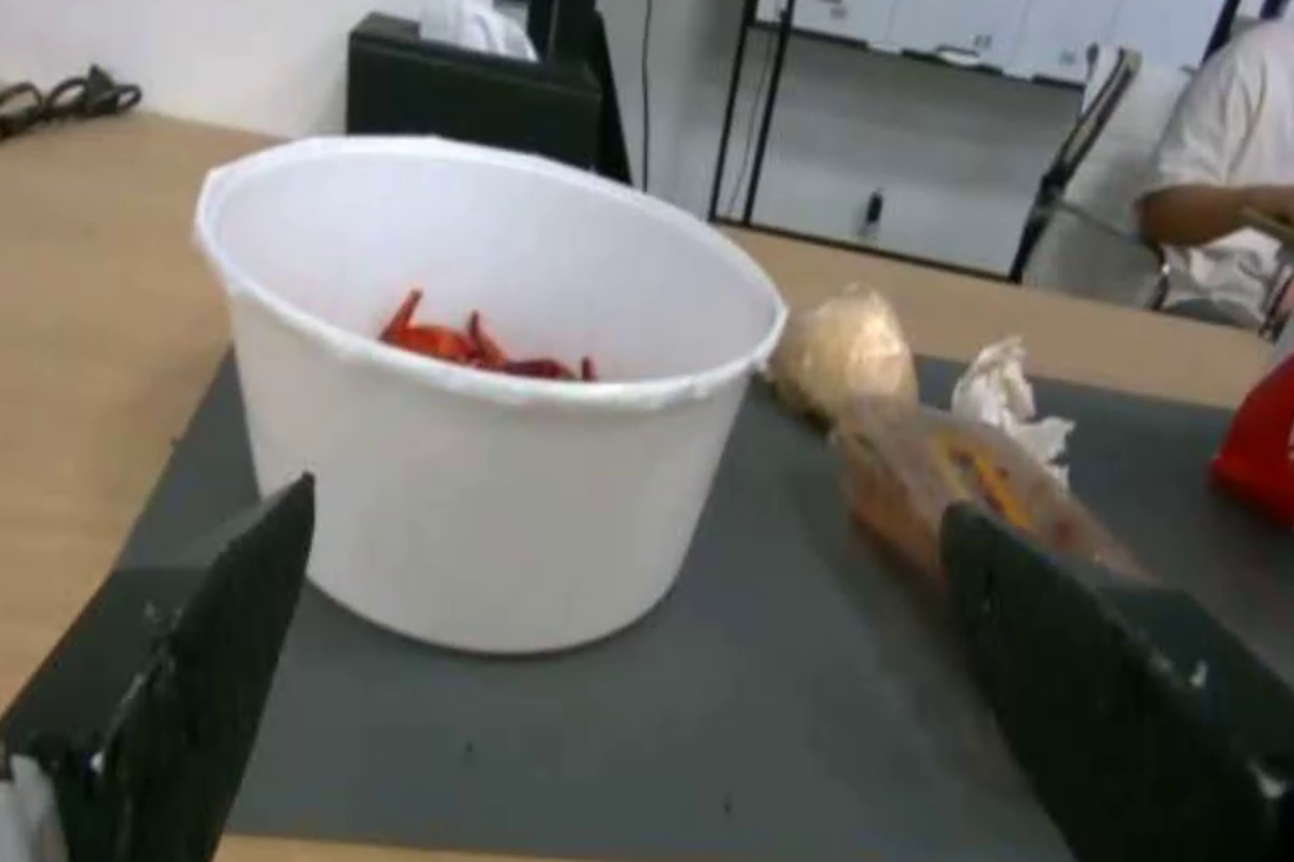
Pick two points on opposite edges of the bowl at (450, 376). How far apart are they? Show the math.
Real size ≈ 21.1 cm
Edge pixels: (364, 618), (528, 158)
Apparent size = √((528 - 364)² + (618 - 158)²) = 488 px
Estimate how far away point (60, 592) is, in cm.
27.8
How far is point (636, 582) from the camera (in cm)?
29.8
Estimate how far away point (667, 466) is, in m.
0.269
